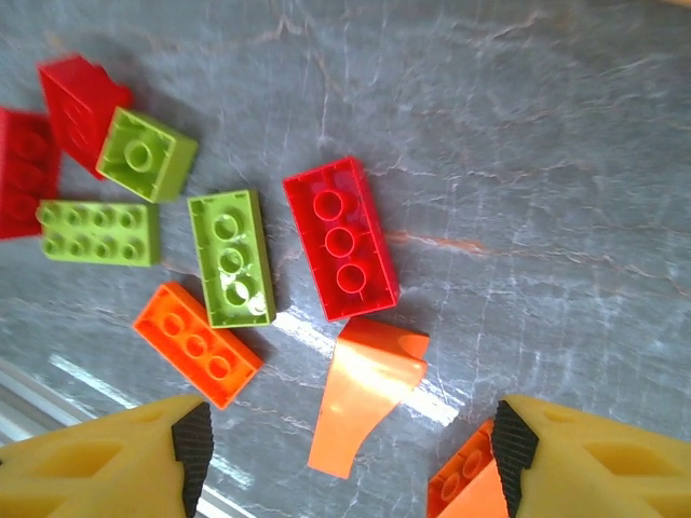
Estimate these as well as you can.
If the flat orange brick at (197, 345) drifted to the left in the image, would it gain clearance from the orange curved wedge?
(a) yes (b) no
(a) yes
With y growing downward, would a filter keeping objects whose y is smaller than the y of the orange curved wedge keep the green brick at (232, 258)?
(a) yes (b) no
(a) yes
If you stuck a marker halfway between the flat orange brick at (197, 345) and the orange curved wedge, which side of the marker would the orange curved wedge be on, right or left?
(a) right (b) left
(a) right
